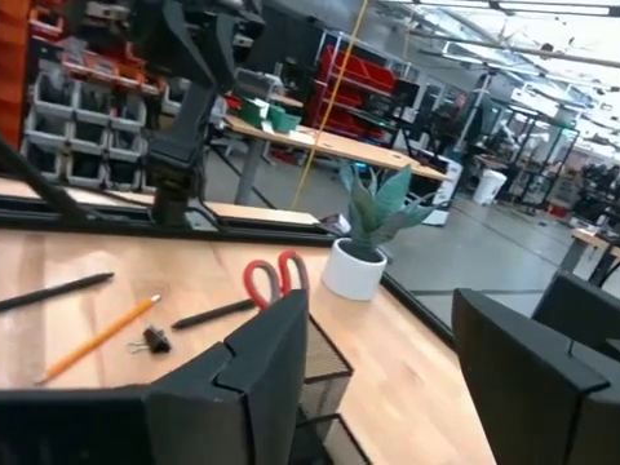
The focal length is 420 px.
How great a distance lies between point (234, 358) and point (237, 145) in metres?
4.798

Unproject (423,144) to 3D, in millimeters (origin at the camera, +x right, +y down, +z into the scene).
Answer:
(1324, -1032, 4796)

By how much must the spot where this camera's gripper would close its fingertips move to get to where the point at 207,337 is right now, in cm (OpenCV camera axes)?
(-14.1, 10.8, 40.4)

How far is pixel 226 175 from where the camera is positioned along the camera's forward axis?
3939mm

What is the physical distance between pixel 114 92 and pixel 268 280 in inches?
69.90

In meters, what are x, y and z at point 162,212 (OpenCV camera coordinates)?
(-0.243, -0.033, 0.709)

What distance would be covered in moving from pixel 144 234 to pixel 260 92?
13.047ft

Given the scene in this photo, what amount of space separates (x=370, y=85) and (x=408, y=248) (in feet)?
7.878

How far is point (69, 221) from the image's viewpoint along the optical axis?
636mm

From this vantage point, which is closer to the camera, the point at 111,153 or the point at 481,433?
the point at 481,433

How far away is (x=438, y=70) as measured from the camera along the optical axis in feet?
17.322

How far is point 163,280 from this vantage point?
1.964 feet

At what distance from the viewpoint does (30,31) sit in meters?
1.984

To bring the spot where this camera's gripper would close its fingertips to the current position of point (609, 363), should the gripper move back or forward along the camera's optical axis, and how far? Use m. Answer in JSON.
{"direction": "back", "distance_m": 0.048}

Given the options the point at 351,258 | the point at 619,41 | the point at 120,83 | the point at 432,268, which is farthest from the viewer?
the point at 619,41

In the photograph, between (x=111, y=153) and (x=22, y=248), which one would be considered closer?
(x=22, y=248)

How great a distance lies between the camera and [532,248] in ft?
15.652

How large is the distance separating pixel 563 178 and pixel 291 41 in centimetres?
367.3

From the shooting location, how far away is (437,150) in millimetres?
4761

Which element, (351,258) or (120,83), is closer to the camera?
(351,258)

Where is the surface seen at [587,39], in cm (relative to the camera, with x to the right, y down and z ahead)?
(314.0, -219.1, 449.2)

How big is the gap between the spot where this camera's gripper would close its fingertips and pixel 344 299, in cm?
60.7

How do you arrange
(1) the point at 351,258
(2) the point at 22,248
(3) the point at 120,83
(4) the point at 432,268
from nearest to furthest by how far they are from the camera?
(2) the point at 22,248
(1) the point at 351,258
(3) the point at 120,83
(4) the point at 432,268

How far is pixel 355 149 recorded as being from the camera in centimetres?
293.3

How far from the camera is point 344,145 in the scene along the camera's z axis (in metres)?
2.943

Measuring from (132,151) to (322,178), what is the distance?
9.487 ft

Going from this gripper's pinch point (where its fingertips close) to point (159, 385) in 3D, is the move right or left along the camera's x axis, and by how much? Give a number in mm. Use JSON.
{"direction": "left", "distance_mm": 40}
